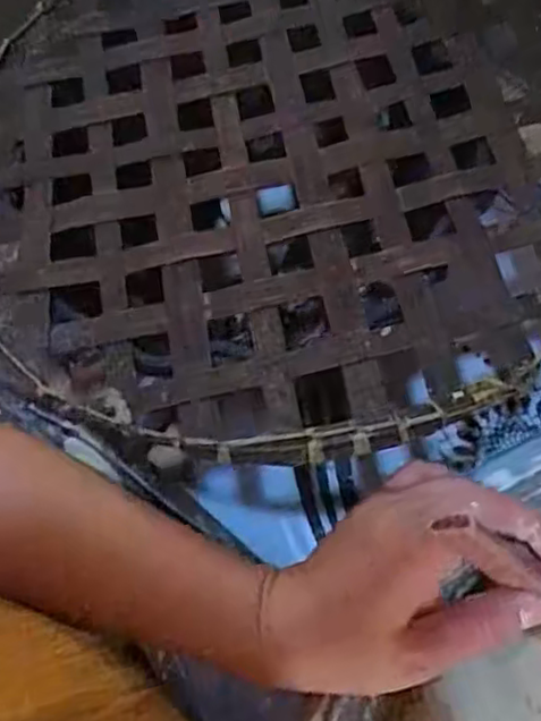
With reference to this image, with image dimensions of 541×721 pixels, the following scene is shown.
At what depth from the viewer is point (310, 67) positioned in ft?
1.427

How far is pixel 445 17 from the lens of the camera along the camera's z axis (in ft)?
1.395

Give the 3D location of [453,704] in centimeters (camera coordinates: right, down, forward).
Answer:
(9.9, 18.2, 42.2)

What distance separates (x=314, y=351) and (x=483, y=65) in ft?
0.644

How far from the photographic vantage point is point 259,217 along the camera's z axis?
0.402 meters

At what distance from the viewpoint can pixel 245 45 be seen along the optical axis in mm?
449

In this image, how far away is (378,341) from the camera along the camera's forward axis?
1.174ft

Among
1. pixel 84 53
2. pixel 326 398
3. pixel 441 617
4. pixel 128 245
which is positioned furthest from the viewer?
pixel 84 53

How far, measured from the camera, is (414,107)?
407 millimetres

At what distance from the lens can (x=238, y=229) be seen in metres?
0.400

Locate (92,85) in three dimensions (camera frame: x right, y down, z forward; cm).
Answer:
(-11.2, -17.4, 46.0)

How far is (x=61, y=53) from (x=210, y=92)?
0.354ft

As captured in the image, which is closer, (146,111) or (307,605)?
(307,605)

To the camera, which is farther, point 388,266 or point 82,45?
point 82,45

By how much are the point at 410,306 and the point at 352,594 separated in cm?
13.7

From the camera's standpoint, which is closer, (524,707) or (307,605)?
(307,605)

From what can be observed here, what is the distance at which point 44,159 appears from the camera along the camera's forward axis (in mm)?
438

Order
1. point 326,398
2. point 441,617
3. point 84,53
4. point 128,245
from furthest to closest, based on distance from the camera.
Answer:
point 84,53 > point 128,245 > point 326,398 > point 441,617

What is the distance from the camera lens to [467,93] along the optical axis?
1.303 ft

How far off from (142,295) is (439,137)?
0.597 ft

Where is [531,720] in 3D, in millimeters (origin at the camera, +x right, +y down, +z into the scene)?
(137, 185, 408)

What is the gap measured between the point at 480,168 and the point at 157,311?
0.187 metres

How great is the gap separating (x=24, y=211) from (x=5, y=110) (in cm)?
7.6
